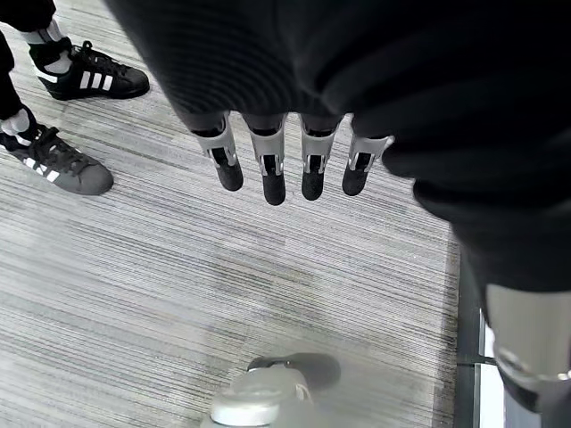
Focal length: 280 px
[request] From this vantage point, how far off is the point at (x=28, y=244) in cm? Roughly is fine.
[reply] Looks like 55 cm.
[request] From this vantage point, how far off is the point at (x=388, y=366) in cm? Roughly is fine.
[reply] Looks like 52 cm.
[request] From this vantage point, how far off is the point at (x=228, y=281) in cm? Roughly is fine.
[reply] Looks like 55 cm.
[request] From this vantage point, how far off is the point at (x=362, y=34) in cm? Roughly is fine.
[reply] Looks like 5 cm.
